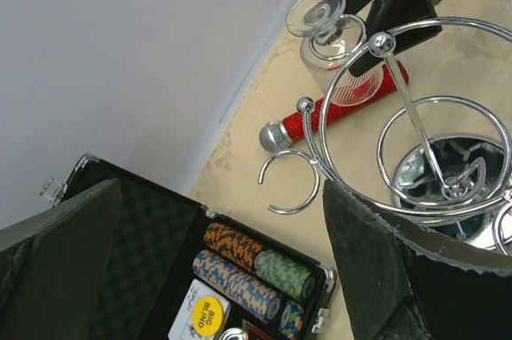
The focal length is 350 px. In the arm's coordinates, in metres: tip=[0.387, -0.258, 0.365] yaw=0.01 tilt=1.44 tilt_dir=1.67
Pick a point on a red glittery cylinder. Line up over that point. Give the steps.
Red glittery cylinder: pixel (293, 121)
Going straight down, the gripper lands at: (401, 289)
Offset right in the image ≈ -0.087 m
Offset up in the image ≈ 0.236 m
Image right, in the arm's axes = (cos(yaw), sin(yaw)) = (cos(0.01), sin(0.01)) = (1.000, 0.010)
Image up, in the arm's axes = (-sin(yaw), cos(yaw)) = (-0.010, 1.000)
Move = offset right × image right + offset up × image up = -0.087 × (1.000, 0.010) + 0.236 × (-0.010, 1.000) = (-0.089, 0.235) m
Goal = tip + move = (0.387, -0.258) + (-0.089, 0.235) = (0.298, -0.023) m
Length of the move = √((-0.089)² + 0.235²) = 0.251 m
Lined up before moving (within 0.02 m)? 0.251 ≥ 0.02, so no
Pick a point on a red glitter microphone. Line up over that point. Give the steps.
Red glitter microphone: pixel (278, 134)
Going straight down, the gripper lands at: (401, 289)
Offset right in the image ≈ -0.112 m
Offset up in the image ≈ 0.220 m
Image right, in the arm's axes = (cos(yaw), sin(yaw)) = (cos(0.01), sin(0.01)) = (1.000, 0.010)
Image up, in the arm's axes = (-sin(yaw), cos(yaw)) = (-0.010, 1.000)
Move = offset right × image right + offset up × image up = -0.112 × (1.000, 0.010) + 0.220 × (-0.010, 1.000) = (-0.114, 0.219) m
Goal = tip + move = (0.387, -0.258) + (-0.114, 0.219) = (0.273, -0.039) m
Length of the move = √((-0.114)² + 0.219²) = 0.247 m
Lined up before moving (within 0.02 m)? 0.247 ≥ 0.02, so no
